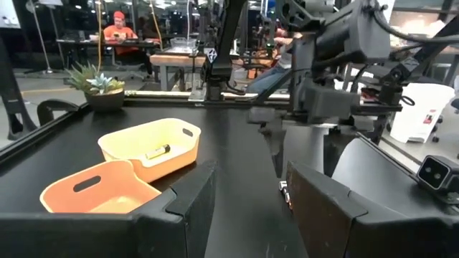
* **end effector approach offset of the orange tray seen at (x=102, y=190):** 0.165 meters
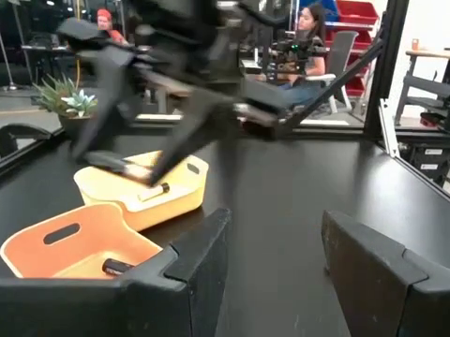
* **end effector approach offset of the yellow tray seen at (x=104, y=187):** 0.277 meters
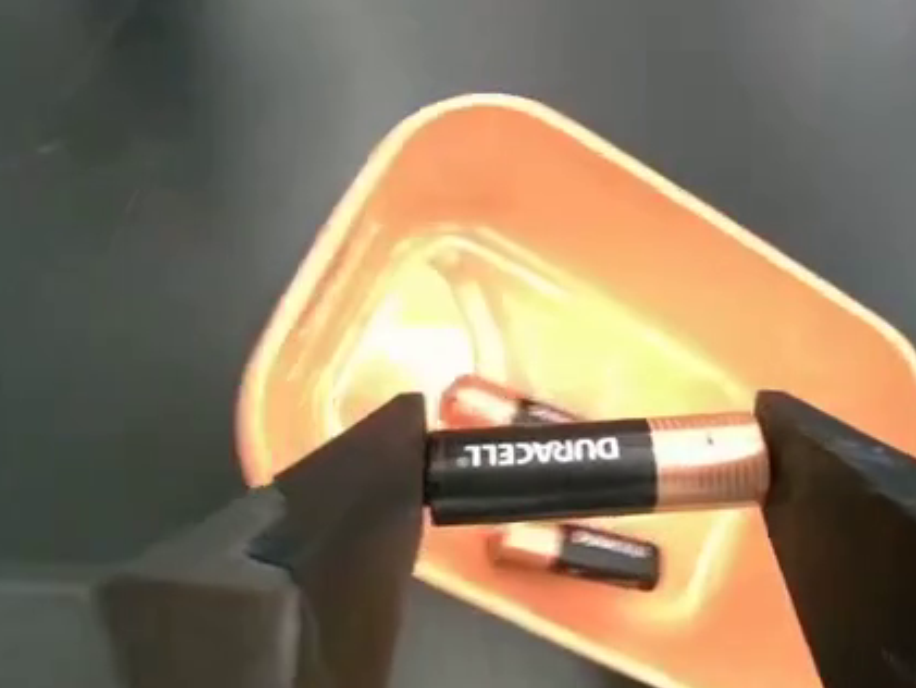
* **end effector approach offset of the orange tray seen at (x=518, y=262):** 0.120 meters
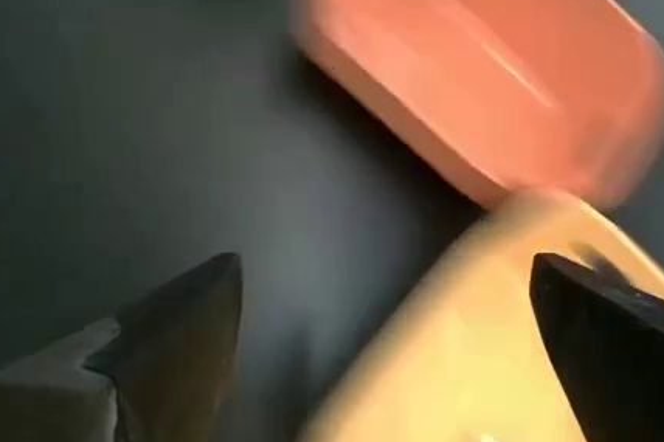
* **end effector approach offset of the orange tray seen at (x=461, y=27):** 0.196 meters
